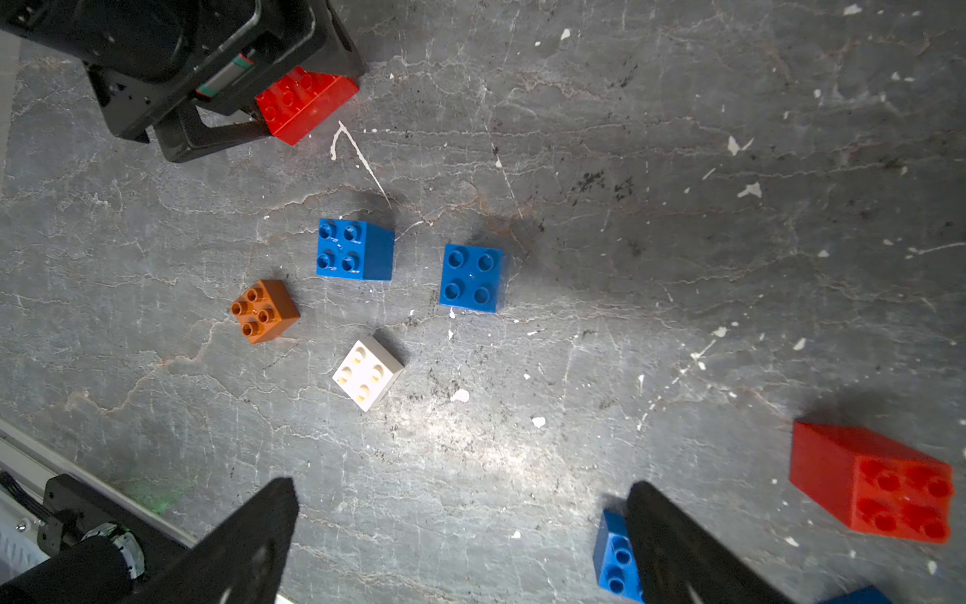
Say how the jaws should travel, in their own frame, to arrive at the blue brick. 6.5 cm left; 2.5 cm up; 12.4 cm forward.
